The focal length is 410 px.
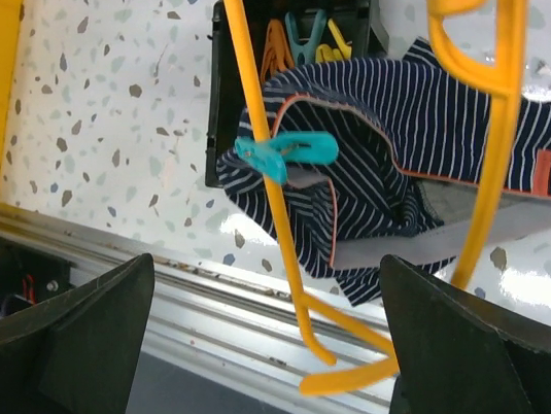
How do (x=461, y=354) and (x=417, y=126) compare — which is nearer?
(x=461, y=354)

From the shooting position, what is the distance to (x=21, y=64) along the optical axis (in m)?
0.527

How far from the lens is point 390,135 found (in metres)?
0.269

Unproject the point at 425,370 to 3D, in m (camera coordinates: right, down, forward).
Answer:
(0.039, 0.043, 0.105)

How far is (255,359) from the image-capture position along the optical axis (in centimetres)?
40.8

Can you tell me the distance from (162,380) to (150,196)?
213 mm

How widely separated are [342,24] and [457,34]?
0.297 feet

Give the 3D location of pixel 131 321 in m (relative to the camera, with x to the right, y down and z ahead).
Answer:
(-0.044, 0.035, 0.123)

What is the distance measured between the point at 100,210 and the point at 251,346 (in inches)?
9.68

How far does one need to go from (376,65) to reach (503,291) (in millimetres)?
199

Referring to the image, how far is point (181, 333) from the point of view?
44.5 centimetres

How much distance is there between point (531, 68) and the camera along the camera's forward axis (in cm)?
29.5

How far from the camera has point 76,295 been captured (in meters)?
0.100

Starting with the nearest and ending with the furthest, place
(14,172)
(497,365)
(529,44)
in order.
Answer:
(497,365) < (529,44) < (14,172)

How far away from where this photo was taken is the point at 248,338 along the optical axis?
1.345ft

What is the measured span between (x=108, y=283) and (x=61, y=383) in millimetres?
32

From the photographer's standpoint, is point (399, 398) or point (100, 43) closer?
point (399, 398)

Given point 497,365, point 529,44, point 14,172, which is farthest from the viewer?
point 14,172

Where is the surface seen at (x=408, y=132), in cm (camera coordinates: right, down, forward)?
(8.9, -5.0, 27.4)

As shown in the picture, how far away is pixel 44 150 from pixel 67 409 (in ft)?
1.703

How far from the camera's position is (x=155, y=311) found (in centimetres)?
45.9

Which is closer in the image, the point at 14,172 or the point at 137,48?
the point at 137,48

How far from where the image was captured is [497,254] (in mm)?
313
